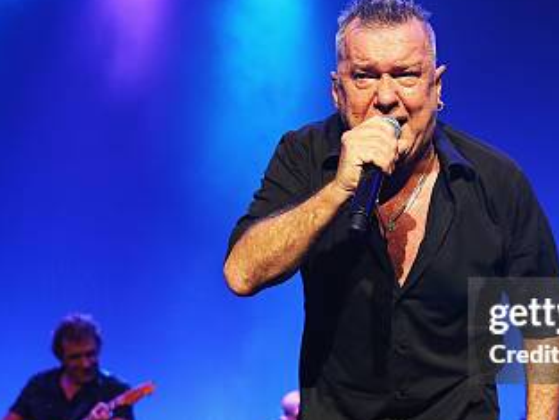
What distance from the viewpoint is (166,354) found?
28.4 feet

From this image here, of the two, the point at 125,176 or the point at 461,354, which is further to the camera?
the point at 125,176

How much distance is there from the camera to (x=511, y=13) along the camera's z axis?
29.5 feet

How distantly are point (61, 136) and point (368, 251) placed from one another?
22.7 ft

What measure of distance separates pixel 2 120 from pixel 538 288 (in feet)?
23.6

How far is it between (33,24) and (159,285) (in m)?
2.44

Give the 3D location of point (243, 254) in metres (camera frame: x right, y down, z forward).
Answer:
(-0.08, 0.10, 2.33)

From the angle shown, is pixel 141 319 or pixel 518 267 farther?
pixel 141 319

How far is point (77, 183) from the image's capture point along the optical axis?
29.4ft

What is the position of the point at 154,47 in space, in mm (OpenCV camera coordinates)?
(-1037, -1356, 9117)

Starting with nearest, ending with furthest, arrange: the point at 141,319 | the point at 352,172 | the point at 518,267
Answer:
the point at 352,172 → the point at 518,267 → the point at 141,319

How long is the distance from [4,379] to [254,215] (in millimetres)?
6679

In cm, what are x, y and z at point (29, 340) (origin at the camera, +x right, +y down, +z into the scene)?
(-197, 103, 874)

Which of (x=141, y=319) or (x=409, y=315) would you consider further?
(x=141, y=319)

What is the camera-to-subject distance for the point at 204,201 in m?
8.90

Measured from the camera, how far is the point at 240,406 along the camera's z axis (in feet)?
28.1

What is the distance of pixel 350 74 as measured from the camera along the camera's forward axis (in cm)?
253

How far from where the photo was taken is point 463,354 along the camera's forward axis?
97.0 inches

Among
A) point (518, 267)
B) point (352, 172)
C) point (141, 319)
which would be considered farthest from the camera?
point (141, 319)

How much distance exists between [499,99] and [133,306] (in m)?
3.45

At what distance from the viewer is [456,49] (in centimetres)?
899

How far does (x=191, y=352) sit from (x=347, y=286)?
6.33m

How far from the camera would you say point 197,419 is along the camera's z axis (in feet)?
28.0
